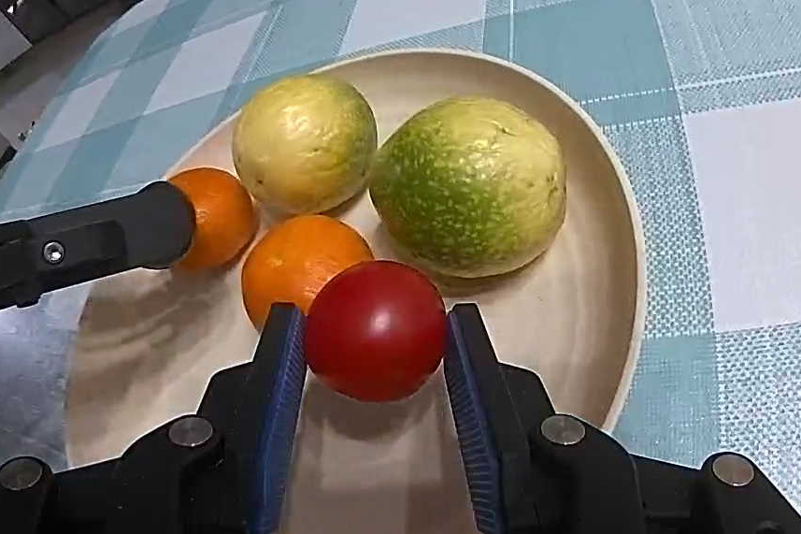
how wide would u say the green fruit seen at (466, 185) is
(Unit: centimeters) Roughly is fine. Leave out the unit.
5

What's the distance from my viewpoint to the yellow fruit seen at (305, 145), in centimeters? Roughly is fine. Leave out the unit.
18

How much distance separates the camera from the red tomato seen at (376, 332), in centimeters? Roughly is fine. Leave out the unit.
12

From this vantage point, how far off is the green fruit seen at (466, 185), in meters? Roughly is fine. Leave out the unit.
0.14

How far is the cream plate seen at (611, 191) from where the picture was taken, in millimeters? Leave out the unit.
144

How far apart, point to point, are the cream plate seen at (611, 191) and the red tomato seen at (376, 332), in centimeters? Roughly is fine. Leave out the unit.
7

